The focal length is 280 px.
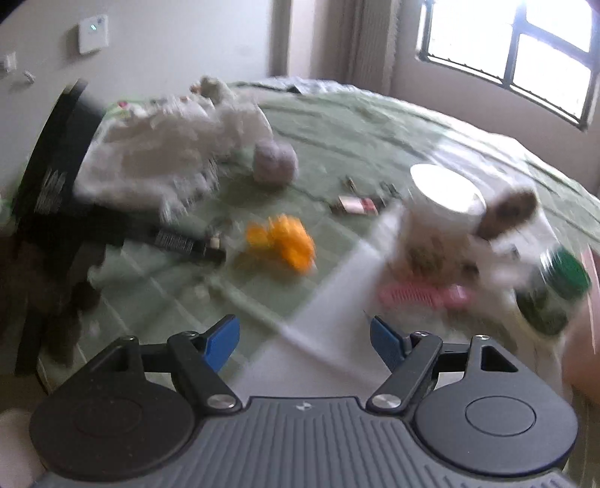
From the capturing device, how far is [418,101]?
176.4 cm

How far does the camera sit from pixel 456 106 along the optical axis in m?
1.605

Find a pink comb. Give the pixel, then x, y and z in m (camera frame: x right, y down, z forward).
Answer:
(424, 295), at (0.114, 0.040, 0.248)

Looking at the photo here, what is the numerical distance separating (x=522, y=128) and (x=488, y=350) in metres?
2.153

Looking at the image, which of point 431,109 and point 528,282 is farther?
point 431,109

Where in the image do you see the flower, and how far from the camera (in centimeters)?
[285, 244], 26.5 centimeters

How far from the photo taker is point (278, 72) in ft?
4.945

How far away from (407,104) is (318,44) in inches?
39.83

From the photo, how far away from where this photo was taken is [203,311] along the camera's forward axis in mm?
217

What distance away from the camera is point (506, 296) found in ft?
0.833

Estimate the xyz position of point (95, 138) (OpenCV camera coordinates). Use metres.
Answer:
(-0.408, -0.223, 0.391)

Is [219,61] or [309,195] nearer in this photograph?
[309,195]

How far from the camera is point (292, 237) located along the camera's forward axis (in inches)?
10.40

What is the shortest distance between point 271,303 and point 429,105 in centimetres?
211.7

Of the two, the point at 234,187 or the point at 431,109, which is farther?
the point at 431,109

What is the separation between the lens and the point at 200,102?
22.54 inches

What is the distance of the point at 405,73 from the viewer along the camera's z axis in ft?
5.576

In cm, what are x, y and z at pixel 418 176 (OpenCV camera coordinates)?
(10.4, -7.0, 23.4)

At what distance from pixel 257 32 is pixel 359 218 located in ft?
5.096
